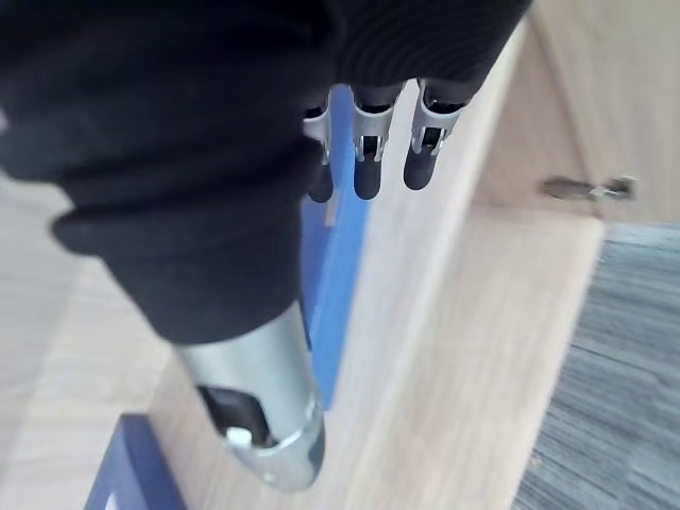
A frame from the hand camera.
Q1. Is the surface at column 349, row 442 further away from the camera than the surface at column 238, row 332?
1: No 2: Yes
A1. 2: Yes

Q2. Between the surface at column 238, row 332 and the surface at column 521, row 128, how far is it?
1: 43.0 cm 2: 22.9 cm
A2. 1: 43.0 cm

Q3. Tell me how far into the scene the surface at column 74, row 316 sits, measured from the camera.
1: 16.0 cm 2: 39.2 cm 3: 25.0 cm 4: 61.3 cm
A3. 2: 39.2 cm

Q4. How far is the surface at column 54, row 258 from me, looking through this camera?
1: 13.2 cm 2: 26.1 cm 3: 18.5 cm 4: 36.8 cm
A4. 4: 36.8 cm

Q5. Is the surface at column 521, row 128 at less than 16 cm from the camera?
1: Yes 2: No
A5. 2: No

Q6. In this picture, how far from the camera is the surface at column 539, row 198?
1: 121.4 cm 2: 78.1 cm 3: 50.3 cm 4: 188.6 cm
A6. 3: 50.3 cm

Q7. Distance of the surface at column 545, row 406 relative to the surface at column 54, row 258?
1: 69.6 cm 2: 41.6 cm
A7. 1: 69.6 cm

